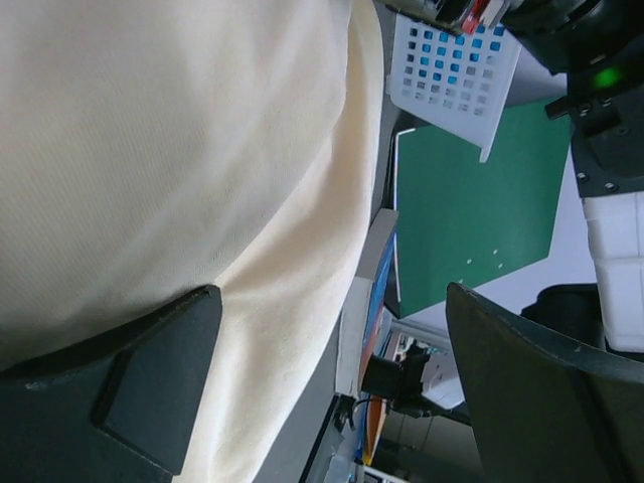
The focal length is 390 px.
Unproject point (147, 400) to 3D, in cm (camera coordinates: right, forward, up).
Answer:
(-4.3, 9.3, -3.8)

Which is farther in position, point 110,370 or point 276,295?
point 276,295

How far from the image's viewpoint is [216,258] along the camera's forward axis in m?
0.140

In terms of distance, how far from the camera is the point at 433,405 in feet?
1.886

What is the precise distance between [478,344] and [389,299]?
1.575ft

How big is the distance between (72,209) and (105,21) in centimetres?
4.4

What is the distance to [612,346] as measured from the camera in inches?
13.49

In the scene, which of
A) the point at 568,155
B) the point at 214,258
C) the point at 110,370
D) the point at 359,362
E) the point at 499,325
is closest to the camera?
the point at 110,370

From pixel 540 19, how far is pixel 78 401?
0.220m

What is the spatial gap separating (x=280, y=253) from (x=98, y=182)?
94 mm

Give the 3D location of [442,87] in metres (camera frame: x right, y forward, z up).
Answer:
(0.102, 0.345, 0.137)

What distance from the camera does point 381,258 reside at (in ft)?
1.466

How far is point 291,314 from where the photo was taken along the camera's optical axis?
0.595 ft

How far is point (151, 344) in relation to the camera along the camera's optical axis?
0.313 feet

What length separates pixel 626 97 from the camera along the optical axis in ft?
0.629

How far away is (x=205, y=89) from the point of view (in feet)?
0.392

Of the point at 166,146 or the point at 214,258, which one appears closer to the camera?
the point at 166,146
